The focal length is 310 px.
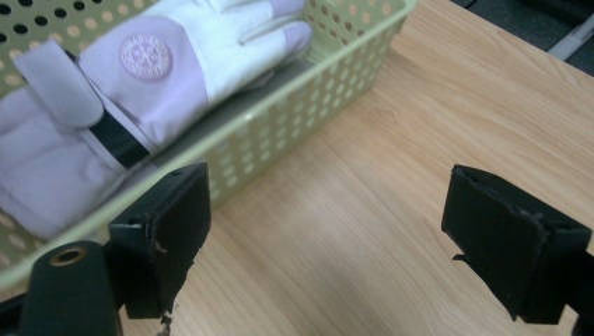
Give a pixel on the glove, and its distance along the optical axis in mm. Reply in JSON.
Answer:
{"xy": [140, 77], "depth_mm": 190}

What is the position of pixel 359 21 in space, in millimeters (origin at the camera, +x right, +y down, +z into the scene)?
(53, -123, 255)

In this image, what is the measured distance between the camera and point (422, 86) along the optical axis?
28.6cm

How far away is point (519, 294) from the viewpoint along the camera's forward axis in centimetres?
6.7

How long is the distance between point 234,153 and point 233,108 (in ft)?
0.302

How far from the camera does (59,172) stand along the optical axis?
0.544 feet

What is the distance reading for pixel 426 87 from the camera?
286mm

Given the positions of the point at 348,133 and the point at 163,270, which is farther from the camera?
the point at 348,133

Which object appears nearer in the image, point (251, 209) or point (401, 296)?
point (401, 296)

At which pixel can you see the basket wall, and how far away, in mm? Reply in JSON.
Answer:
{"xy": [301, 105], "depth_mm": 198}

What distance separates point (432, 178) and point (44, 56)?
0.273 meters

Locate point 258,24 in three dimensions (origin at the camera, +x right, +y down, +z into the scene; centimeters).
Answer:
(-2.7, -10.2, 21.6)

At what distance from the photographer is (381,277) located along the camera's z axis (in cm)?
20.1

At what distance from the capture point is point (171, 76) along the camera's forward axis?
198mm

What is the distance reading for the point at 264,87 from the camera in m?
0.268

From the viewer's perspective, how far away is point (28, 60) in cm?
17.6

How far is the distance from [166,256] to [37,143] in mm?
156

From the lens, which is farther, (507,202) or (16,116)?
(16,116)
